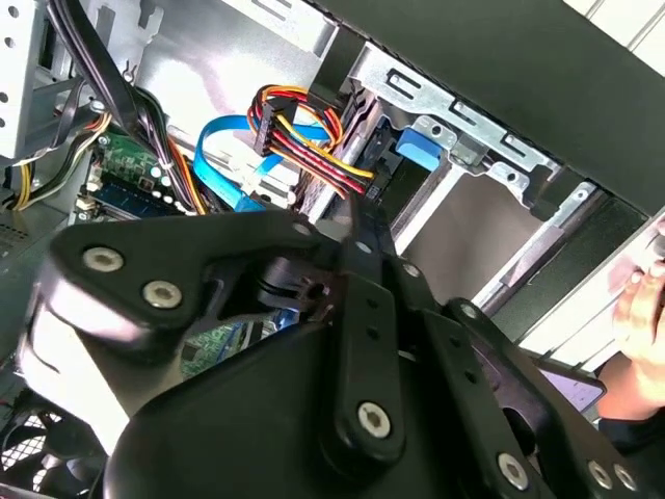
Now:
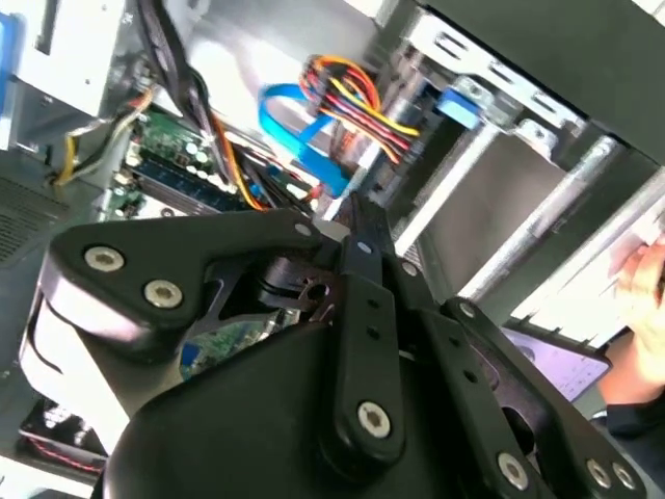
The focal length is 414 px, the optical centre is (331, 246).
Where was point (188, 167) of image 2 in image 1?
[153, 192]
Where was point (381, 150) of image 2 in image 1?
[335, 194]
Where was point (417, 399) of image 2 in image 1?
on the gripper
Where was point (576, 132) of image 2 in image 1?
[549, 176]
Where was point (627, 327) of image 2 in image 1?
[620, 353]
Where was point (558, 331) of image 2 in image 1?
[549, 354]
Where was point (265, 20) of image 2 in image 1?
[229, 36]
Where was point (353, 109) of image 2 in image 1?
[302, 150]
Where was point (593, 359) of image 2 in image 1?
[586, 384]
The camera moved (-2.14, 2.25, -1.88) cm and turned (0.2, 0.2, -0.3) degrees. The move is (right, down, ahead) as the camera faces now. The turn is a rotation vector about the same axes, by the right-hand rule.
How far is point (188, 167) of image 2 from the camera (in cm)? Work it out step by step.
Match in image 1: (153, 192)
Lens distortion: small
Corrected for the turn = (153, 192) rotated by (-0.2, -0.2, 0.3) degrees = (152, 192)
Disparity in x = 152 - 188 = -36 px
Pixels from centre = 152 - 331 = -179 px
Depth = (focal length · move right - pixels from centre · move ahead) / disparity = (414 · (-2.14) - (-179) · (-1.88)) / (-36) = (-885.96 - 336.52) / (-36) = -1222.48 / (-36) = 34.0 cm
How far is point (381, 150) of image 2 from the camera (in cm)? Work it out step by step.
Match in image 1: (335, 194)
Lens distortion: small
Corrected for the turn = (335, 194) rotated by (-0.2, -0.2, 0.3) degrees = (334, 195)
Disparity in x = 334 - 381 = -47 px
Pixels from centre = 334 - 331 = 3 px
Depth = (focal length · move right - pixels from centre · move ahead) / disparity = (414 · (-2.14) - 3 · (-1.88)) / (-47) = (-885.96 - (-5.64)) / (-47) = -880.32 / (-47) = 18.7 cm
